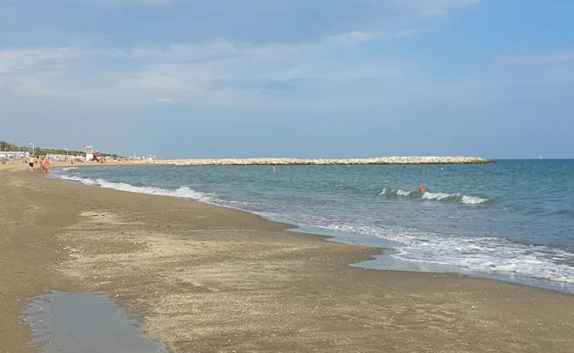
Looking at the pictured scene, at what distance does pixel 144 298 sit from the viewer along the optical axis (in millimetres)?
8958

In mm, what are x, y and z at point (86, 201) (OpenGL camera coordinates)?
(-8933, -1142, -27576)

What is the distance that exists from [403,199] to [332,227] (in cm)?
1649

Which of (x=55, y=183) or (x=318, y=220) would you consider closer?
(x=318, y=220)

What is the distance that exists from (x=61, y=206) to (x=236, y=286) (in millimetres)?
17424

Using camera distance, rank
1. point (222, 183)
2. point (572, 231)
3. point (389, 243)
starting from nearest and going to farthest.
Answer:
point (389, 243) < point (572, 231) < point (222, 183)

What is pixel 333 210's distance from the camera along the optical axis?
26.8 m

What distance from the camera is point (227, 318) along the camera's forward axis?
25.4 ft

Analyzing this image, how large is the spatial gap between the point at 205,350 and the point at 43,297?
354cm

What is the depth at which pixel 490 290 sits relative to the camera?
968 centimetres

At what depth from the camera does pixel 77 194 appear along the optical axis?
1285 inches

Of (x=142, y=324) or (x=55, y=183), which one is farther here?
(x=55, y=183)

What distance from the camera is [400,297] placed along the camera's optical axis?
9.02 metres

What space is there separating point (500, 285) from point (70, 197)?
2463cm

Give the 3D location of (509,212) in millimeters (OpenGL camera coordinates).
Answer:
(9153, -1501, -26216)

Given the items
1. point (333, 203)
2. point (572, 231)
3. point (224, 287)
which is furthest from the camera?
point (333, 203)

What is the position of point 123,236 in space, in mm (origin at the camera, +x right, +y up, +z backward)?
(-4198, -1541, -15875)

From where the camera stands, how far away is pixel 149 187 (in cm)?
4480

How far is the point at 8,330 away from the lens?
700cm

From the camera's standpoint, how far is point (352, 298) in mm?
8981

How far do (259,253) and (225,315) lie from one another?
551 cm

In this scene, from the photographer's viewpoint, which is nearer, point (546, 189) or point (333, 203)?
point (333, 203)

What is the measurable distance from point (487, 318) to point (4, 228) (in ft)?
44.7
